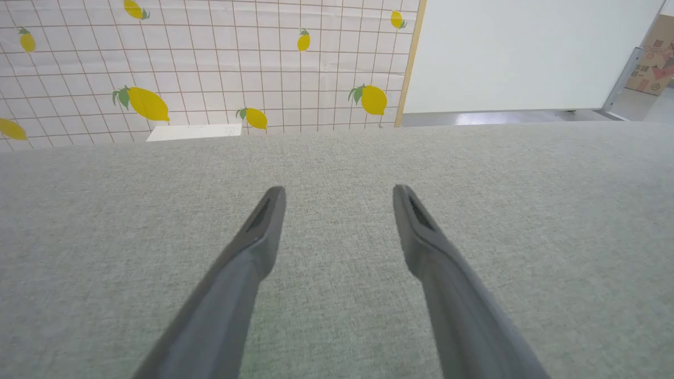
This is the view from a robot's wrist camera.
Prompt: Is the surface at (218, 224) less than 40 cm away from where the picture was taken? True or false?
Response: True

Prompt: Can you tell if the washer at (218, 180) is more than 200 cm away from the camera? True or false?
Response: I can't find the washer in this picture.

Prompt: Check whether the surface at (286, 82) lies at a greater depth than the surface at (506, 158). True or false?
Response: True

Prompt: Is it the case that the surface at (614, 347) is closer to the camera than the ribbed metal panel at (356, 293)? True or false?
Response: I don't see any ribbed metal panel in this image.

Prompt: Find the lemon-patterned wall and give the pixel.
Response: (194, 55)

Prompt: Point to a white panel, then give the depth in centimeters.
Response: (532, 45), 100.0 cm

